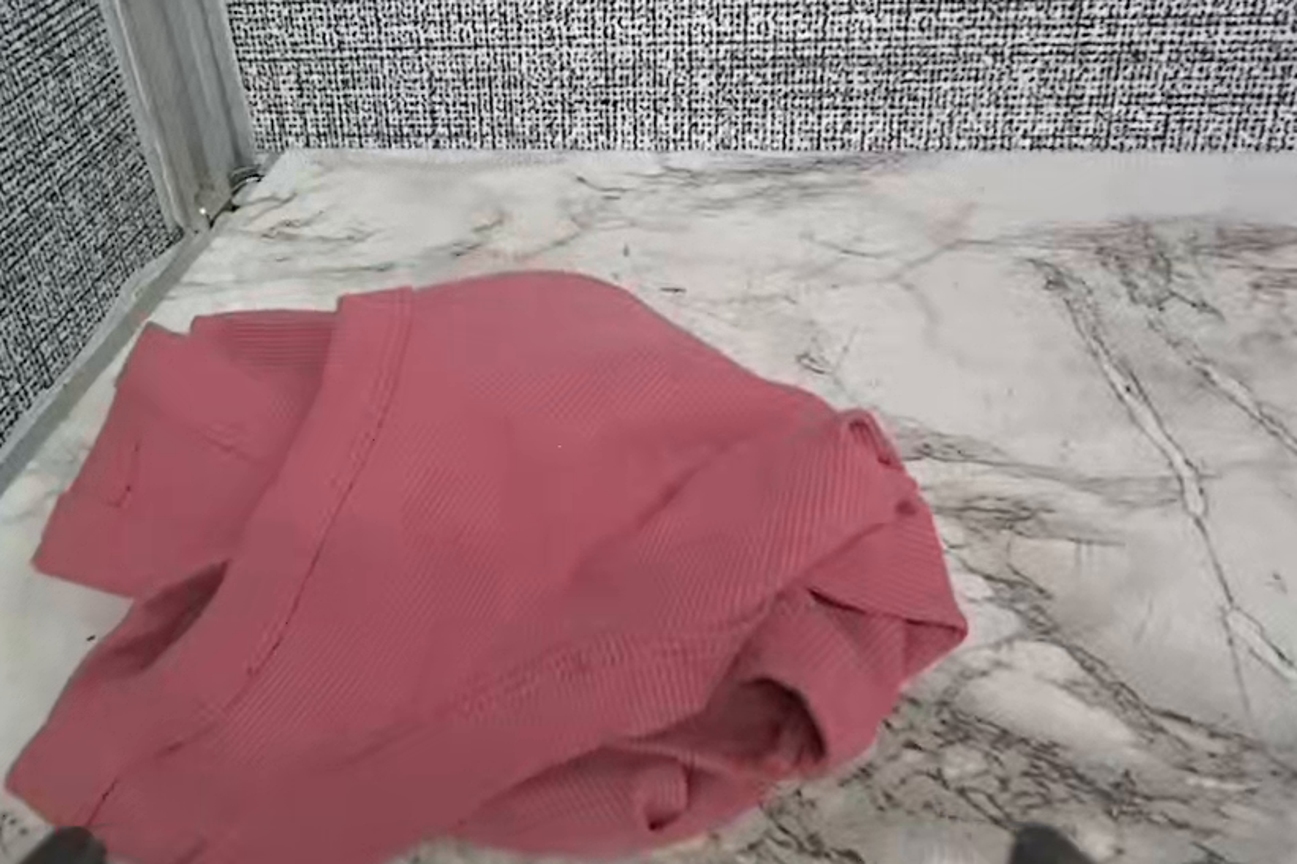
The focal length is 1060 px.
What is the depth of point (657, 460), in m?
0.253
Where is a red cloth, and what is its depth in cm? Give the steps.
Pixel: (534, 583)
Opposite edges: (70, 681), (891, 450)
Size in the image = sqrt((891 - 70)**2 + (681 - 450)**2) = 853 px
Physical size ~ 18.7 cm
Distance = focal length * physical size / size in the image = 1060 * 18.7 / 853 = 23.2 cm
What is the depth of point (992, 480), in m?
0.300
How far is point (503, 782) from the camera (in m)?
0.219
